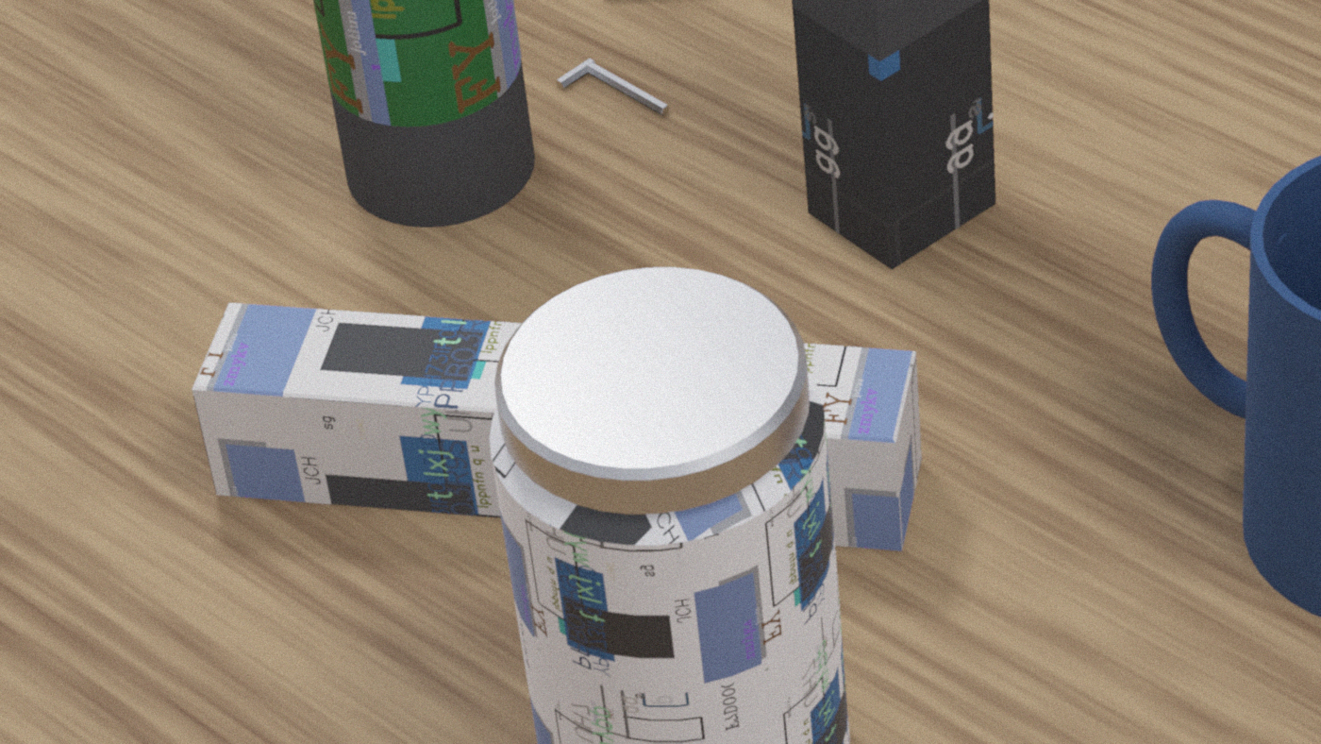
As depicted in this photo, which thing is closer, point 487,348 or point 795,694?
point 795,694

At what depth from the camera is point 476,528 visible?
40.96 inches

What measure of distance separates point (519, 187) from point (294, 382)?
147 millimetres

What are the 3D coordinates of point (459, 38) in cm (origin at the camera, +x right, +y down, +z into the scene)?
(-6.0, -9.9, 109.7)

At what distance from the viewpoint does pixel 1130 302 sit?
1087mm

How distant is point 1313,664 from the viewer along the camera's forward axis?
0.975 metres

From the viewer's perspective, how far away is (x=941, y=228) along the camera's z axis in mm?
1112

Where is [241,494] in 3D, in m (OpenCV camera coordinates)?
(-0.120, 0.035, 1.056)

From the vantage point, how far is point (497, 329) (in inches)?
40.86

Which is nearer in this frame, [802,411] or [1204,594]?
[802,411]

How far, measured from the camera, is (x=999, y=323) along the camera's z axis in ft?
3.561

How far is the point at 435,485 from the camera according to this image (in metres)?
1.038

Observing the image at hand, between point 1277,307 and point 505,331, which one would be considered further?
point 505,331

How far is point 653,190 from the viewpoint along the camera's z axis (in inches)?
45.08

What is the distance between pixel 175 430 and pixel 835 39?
22.5 centimetres

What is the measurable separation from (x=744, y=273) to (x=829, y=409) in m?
0.119

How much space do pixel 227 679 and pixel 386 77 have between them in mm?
201
